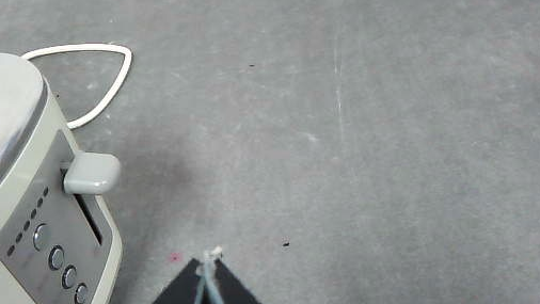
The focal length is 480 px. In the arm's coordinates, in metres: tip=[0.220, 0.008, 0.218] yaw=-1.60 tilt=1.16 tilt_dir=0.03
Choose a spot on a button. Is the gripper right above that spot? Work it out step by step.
Button: at (41, 237)
Going straight down, the gripper lands: below the image
Gap right in the image ≈ -0.102 m
Gap up in the image ≈ 0.081 m
Image right, in the arm's axes = (cos(yaw), sin(yaw)) = (cos(-1.60), sin(-1.60)) = (-0.029, -1.000)
Image up, in the arm's axes = (-sin(yaw), cos(yaw)) = (1.000, -0.029)
Move = gap right · image right + gap up · image up = -0.102 · (-0.029, -1.000) + 0.081 · (1.000, -0.029) = (0.084, 0.100) m
Goal = tip + move = (0.220, 0.008) + (0.084, 0.100) = (0.304, 0.108) m
Length of the move = √(0.084² + 0.100²) = 0.131 m
Lined up (within 0.02 m)? 0.131 ≥ 0.02, so no
